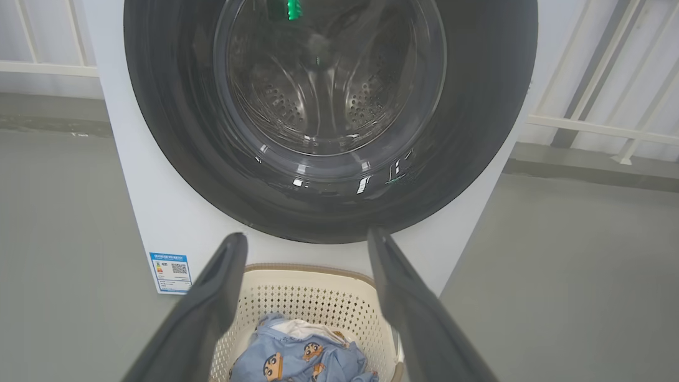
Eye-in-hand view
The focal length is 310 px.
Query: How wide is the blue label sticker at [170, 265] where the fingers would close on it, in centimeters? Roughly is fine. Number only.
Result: 7
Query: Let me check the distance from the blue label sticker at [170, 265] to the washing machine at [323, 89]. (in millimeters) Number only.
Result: 393
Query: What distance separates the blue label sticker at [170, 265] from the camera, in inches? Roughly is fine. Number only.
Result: 21
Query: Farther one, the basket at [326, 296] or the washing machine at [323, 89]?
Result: basket
